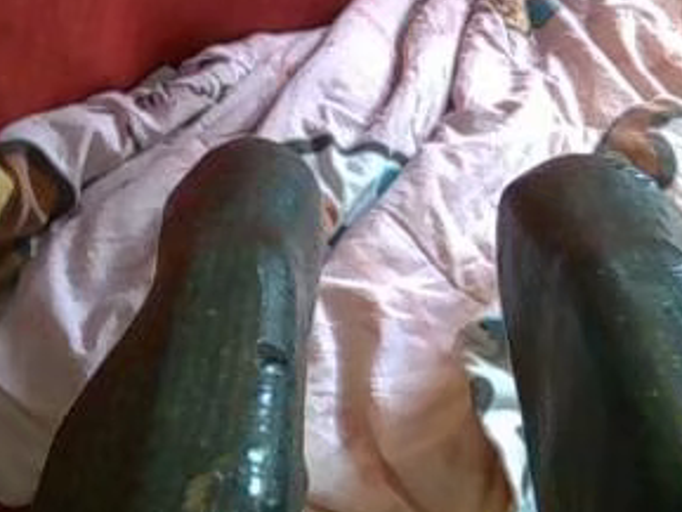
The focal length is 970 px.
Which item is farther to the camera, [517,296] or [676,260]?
[517,296]

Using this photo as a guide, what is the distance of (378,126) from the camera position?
58.9 centimetres

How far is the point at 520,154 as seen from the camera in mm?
614

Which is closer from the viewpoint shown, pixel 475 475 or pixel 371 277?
pixel 475 475

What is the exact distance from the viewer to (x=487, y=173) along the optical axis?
0.591 metres

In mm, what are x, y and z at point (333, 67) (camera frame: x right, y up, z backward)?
(-6, 121, -607)

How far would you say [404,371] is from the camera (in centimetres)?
48.0

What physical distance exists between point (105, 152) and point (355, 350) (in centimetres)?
17.3

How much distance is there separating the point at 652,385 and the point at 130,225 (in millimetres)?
455

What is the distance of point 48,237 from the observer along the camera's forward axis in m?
0.492

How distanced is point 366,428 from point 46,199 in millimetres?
200

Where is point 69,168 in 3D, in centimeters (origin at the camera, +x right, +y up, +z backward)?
(-14.5, 4.6, -50.0)

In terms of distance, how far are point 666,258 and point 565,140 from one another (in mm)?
607

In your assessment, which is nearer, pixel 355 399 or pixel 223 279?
pixel 223 279

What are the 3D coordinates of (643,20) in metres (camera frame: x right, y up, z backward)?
(0.247, 0.193, -0.769)

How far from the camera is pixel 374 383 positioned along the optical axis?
1.559 ft

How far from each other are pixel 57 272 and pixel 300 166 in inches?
16.02

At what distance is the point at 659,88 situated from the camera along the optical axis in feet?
2.329

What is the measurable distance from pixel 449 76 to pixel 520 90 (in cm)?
5.2

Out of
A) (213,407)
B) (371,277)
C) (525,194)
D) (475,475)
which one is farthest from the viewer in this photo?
(371,277)

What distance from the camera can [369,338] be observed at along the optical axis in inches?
19.16

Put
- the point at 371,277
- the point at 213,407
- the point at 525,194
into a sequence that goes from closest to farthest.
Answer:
the point at 213,407 → the point at 525,194 → the point at 371,277

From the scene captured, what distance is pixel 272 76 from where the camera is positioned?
1.940 feet
